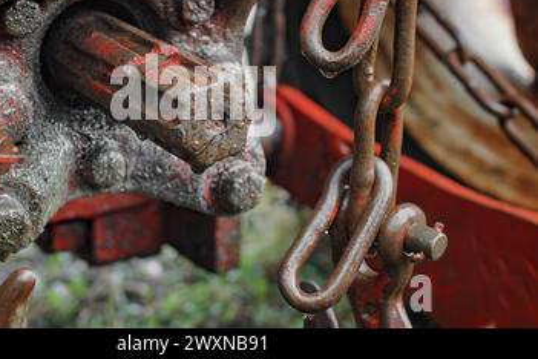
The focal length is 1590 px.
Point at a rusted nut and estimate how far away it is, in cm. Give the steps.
Pixel: (6, 226)
Endpoints: (2, 258), (9, 195)
Size in pixels = sqrt((9 - 2)^2 + (258 - 195)^2) = 63 px
True size: about 2.4 cm
Depth = focal length * true size / size in pixels = 1590 * 2.4 / 63 = 60.6 cm
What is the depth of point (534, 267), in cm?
79.0
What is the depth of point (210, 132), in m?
0.574
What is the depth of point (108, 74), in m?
0.608
